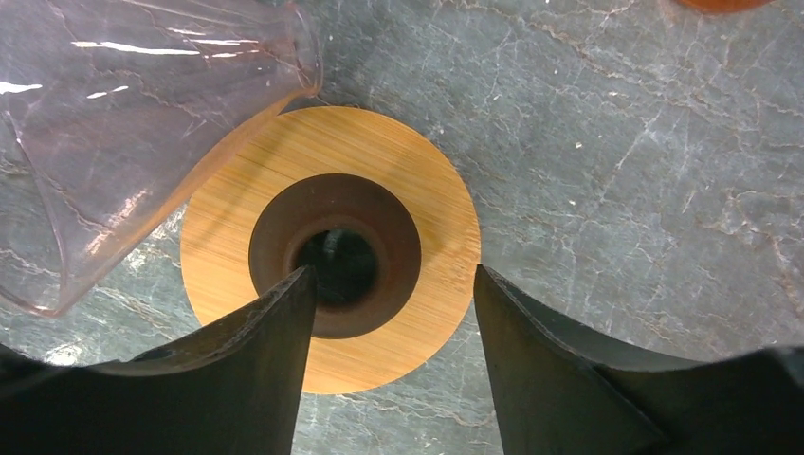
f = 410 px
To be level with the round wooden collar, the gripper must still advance 4.4 centimetres.
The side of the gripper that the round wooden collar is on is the left.
